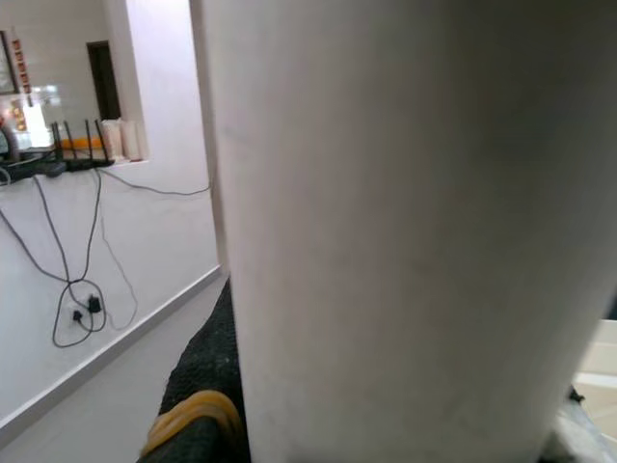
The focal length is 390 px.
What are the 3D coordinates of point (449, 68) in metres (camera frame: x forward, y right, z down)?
(0.047, 0.017, -0.019)

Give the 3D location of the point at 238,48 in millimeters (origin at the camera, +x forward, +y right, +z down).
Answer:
(54, -10, -25)

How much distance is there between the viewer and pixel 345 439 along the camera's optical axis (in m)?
0.065

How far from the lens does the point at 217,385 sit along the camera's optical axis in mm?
69

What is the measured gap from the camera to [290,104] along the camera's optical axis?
53mm

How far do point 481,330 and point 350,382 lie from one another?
0.021 metres

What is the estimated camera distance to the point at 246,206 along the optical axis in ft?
0.201

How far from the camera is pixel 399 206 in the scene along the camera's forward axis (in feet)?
0.171

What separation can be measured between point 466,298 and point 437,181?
17 millimetres

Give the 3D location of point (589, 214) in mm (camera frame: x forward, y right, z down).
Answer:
(52, 37, -2)

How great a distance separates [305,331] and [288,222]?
1.7 cm

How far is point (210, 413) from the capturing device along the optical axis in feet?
0.213

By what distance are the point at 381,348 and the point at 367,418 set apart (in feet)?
0.044

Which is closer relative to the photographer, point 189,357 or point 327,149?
point 327,149

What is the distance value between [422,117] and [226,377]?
5.5 cm

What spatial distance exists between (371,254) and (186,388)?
0.135 ft

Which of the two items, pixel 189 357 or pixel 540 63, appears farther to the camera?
pixel 189 357

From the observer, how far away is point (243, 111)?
57 mm

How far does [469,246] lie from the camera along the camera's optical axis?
2.04 inches

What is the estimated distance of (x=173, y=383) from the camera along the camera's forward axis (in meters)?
0.071
